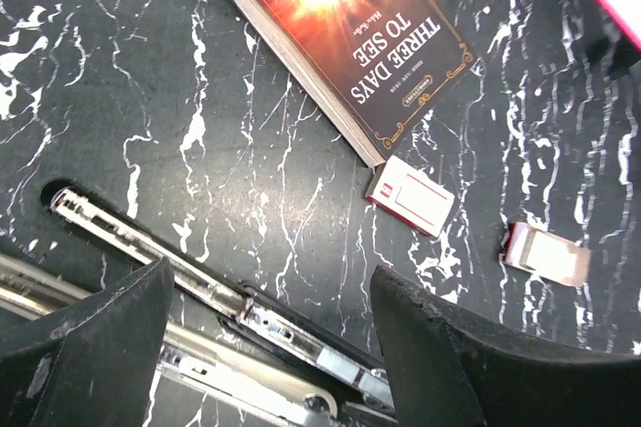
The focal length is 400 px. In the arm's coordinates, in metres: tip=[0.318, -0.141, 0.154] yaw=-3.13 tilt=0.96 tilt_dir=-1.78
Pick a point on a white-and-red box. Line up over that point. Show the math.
White-and-red box: at (403, 191)
Spot straight below the gripper: (213, 257)
Error right in the picture ≈ 0.147 m
Error up in the picture ≈ 0.051 m
Picture right, in the arm's axes = (cos(yaw), sin(yaw)) = (cos(-3.13), sin(-3.13)) = (-1.000, -0.012)
Picture up, in the arm's axes = (-sin(yaw), cos(yaw)) = (0.012, -1.000)
Move = error right × picture right + error up × picture up = 0.147 × (-1.000, -0.012) + 0.051 × (0.012, -1.000) = (-0.146, -0.053) m
Goal = tip + move = (0.318, -0.141) + (-0.146, -0.053) = (0.172, -0.194) m
Distance to move = √((-0.146)² + (-0.053)²) = 0.155 m
Lined up to begin with (within 0.02 m)? 0.155 ≥ 0.02, so no
